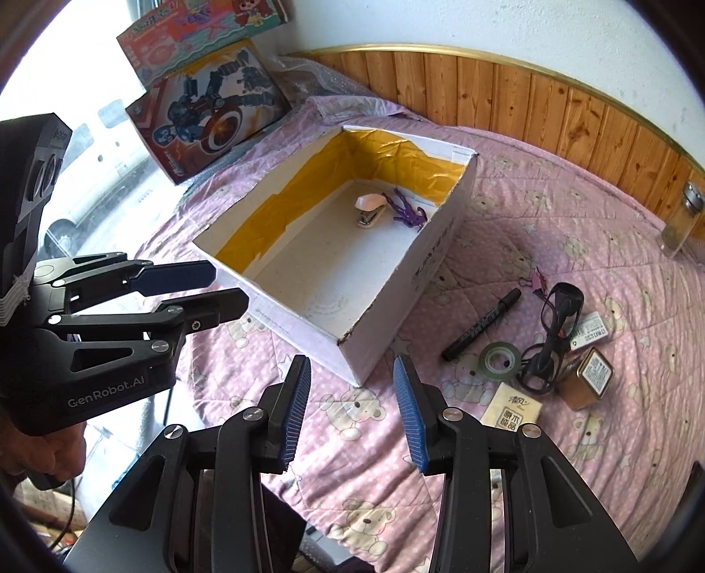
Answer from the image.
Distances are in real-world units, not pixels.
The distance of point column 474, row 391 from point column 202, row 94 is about 36.5 in.
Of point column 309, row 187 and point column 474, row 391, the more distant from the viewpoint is point column 309, row 187.
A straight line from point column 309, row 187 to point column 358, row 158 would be 4.1 in long.
